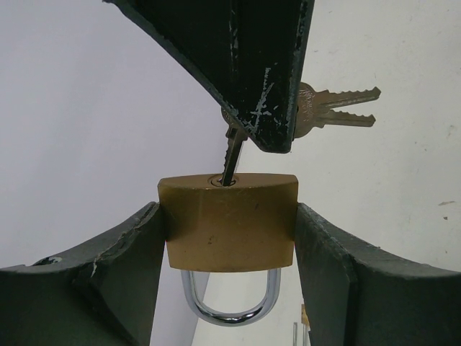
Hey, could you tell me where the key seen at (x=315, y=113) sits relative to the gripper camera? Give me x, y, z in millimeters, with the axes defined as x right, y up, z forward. (36, 26, 119)
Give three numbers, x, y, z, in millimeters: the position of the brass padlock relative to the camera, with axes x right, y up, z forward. (1, -25, 133)
